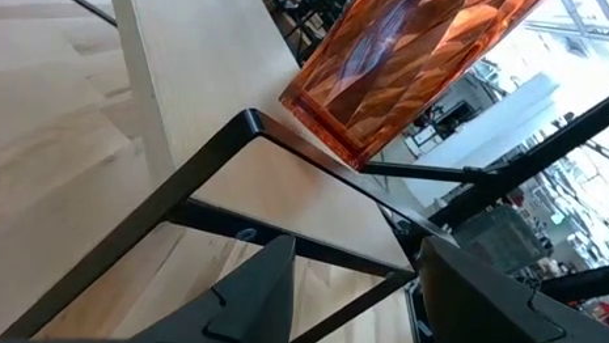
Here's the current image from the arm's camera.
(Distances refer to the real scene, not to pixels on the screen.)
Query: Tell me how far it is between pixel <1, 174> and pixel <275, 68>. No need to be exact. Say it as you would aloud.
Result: Eight inches.
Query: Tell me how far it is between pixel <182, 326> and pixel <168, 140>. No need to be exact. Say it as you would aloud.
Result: Four inches.
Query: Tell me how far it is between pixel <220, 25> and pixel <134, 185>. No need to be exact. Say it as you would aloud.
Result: Six inches.
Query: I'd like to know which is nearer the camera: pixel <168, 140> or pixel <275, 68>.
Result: Pixel <168, 140>.
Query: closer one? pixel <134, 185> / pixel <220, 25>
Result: Pixel <220, 25>.
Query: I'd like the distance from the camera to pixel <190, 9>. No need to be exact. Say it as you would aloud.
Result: Ten inches.
